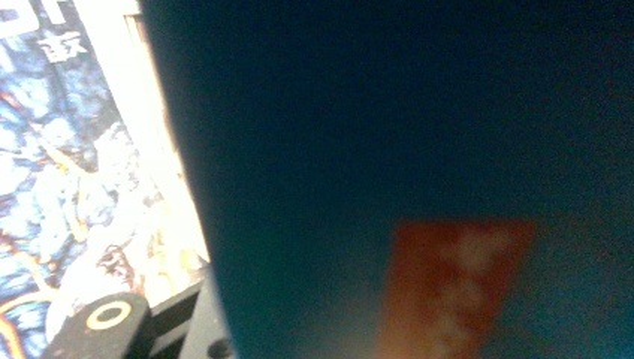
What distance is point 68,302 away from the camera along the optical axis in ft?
0.469

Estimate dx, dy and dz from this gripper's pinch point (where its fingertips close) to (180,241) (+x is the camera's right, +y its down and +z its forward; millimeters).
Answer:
(-117, 41, 140)

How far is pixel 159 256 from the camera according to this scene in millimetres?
223

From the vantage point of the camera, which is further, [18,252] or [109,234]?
[109,234]

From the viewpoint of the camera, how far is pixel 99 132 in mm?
181

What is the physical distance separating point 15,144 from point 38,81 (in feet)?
0.110

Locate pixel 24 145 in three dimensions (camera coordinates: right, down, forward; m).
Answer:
(-0.123, -0.014, 0.135)

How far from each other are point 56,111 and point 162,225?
0.103m

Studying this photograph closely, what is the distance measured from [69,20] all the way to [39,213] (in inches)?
4.08

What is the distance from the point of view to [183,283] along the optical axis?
0.814 ft

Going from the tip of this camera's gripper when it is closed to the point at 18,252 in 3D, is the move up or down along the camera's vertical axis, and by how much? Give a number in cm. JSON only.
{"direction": "down", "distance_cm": 2.1}

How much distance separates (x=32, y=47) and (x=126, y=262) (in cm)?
11.7

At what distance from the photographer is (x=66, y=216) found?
0.491 feet

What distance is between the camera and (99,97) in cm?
18.5

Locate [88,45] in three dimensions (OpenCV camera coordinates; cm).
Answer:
(-12.9, -7.6, 18.2)

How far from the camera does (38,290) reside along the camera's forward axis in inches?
5.14

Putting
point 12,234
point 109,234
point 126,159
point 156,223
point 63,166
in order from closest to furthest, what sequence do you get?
1. point 12,234
2. point 63,166
3. point 109,234
4. point 126,159
5. point 156,223

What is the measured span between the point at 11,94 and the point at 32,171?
1.26 inches

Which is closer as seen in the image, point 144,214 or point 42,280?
point 42,280

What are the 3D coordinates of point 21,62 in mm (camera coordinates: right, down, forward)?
(-128, -51, 140)

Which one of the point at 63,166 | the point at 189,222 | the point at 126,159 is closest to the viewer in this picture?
the point at 63,166

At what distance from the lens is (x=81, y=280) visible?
15.2 cm

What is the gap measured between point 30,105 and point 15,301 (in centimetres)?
8.1

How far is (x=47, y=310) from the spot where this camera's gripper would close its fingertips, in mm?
131

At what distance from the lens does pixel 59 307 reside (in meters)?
0.138
